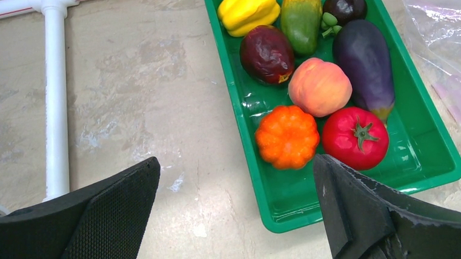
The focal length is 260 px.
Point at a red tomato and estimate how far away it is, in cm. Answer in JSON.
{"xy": [354, 135], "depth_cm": 31.1}
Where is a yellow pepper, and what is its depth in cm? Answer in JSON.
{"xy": [249, 9], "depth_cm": 37.0}
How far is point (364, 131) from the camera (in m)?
0.312
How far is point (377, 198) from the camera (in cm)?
8.4
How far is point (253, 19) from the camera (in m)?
0.384
